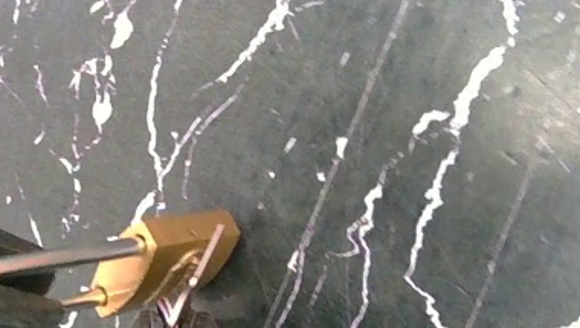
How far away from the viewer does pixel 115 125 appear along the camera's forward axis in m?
0.18

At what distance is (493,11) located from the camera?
0.15m

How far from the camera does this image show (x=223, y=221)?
15.7cm

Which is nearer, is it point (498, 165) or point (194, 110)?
point (498, 165)

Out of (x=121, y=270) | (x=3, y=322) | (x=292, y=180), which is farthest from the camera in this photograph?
(x=292, y=180)

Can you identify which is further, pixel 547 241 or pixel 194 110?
pixel 194 110

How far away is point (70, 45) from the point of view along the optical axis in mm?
187

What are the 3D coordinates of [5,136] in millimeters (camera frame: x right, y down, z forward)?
(-86, -9, 195)

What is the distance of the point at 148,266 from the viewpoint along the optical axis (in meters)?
0.14

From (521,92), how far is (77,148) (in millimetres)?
115

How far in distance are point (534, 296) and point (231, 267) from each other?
7.0 centimetres

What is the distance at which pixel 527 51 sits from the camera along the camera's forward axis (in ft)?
0.48

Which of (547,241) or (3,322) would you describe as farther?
(547,241)

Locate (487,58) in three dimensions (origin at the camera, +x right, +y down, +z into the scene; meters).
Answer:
(0.041, -0.021, 0.148)

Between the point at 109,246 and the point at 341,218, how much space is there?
2.16 inches

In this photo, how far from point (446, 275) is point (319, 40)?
2.41 inches

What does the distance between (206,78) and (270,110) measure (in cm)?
2.0

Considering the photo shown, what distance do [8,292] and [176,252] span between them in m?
0.04

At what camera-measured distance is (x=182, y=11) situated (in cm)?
17.4

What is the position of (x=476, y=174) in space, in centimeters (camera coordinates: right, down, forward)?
(3.9, 0.3, 14.7)

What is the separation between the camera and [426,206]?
0.15m

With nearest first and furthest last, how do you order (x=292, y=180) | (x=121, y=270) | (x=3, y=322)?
(x=3, y=322) → (x=121, y=270) → (x=292, y=180)

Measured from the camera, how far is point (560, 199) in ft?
0.46
